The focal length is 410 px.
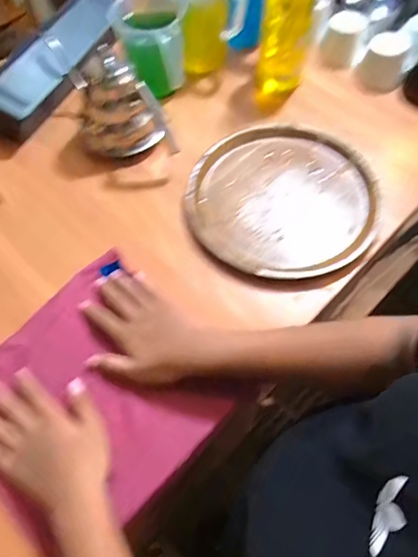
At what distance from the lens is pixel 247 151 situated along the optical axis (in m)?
0.650

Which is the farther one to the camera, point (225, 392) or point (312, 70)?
point (312, 70)

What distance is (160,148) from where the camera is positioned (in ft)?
2.246

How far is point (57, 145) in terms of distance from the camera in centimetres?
69.3

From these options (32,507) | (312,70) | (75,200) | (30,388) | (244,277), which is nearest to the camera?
(32,507)

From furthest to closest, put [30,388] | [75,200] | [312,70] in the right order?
[312,70]
[75,200]
[30,388]

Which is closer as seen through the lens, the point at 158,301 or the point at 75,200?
the point at 158,301

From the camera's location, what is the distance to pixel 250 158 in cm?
65.8

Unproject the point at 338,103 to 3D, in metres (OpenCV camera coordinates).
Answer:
(0.237, -0.319, 0.749)

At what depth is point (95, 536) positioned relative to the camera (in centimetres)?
39.7

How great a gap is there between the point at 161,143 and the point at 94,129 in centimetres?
11.1

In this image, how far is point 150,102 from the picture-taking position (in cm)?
61.8

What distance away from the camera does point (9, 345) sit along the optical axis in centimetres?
54.5

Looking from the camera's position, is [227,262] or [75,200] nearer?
[227,262]

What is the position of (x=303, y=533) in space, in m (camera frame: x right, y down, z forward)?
(0.070, 0.188, 0.303)

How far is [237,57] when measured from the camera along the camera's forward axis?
0.908m

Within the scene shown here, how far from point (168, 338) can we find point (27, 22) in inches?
94.47

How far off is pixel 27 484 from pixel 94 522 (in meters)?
0.097

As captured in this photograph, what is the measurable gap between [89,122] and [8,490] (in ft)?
1.759

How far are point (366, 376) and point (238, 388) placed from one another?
5.63 inches

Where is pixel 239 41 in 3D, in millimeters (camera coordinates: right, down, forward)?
(65, -509, 883)

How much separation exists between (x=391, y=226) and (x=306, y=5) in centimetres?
36.6

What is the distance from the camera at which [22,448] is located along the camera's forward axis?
1.543ft
